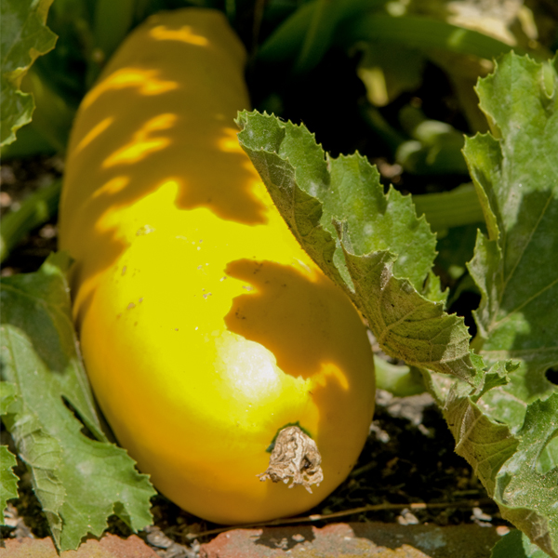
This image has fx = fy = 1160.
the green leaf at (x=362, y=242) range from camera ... 0.42 meters
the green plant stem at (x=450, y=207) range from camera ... 0.53 meters
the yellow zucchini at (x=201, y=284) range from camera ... 0.42 meters
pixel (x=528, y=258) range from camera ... 0.44 meters
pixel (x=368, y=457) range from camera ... 0.47 meters
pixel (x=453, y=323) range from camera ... 0.38 meters
